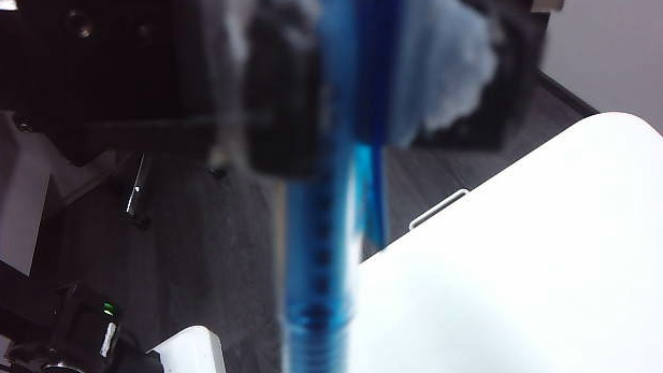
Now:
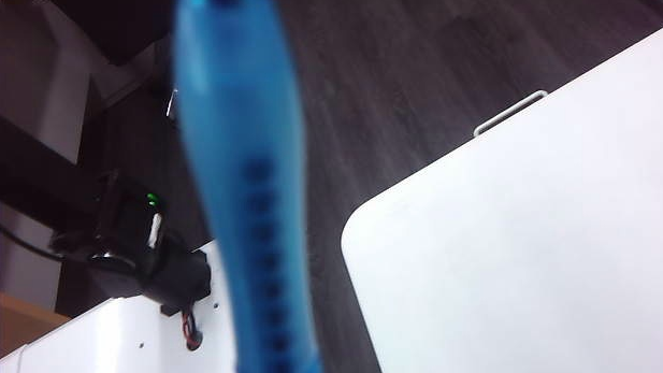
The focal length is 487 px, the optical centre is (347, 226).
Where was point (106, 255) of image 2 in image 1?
[59, 365]
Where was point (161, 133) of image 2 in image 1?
[120, 228]
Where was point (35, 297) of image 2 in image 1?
out of view
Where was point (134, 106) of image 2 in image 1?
[94, 204]
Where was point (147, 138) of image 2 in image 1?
[106, 234]
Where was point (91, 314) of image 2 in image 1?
out of view
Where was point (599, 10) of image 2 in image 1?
[524, 108]
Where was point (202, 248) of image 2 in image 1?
[156, 349]
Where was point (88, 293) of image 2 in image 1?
out of view
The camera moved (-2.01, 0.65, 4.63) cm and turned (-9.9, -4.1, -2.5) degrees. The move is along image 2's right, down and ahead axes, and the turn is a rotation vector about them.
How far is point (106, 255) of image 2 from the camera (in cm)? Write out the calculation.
In image 1: (59, 365)
Lens distortion: small
Without the rotation = (59, 365) rotated by (9.9, 4.1, 2.5) degrees = (108, 263)
Parallax in y = 263 - 255 = 8 px, too small to triangulate
Depth by eye ≈ 39.4 cm
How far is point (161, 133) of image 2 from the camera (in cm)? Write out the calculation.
In image 1: (120, 228)
Lens distortion: small
Without the rotation = (120, 228) rotated by (9.9, 4.1, 2.5) degrees = (160, 135)
Parallax in y = 135 - 133 = 2 px, too small to triangulate
Depth by eye ≈ 229.8 cm
